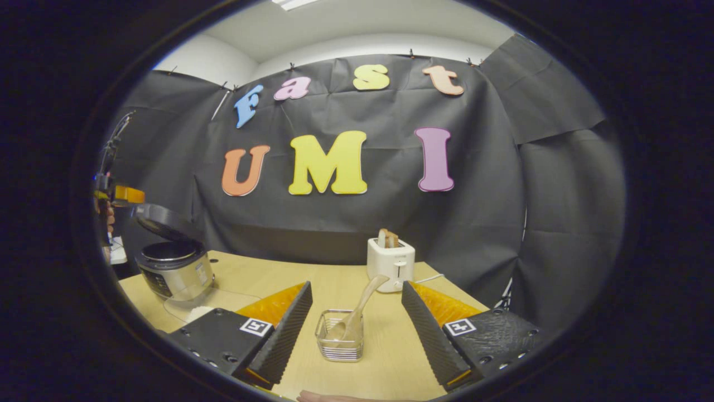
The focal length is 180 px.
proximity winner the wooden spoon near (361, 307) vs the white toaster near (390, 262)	The wooden spoon
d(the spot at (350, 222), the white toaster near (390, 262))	12.3 inches
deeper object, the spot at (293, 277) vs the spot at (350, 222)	The spot at (350, 222)
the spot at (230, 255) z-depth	29.7 inches
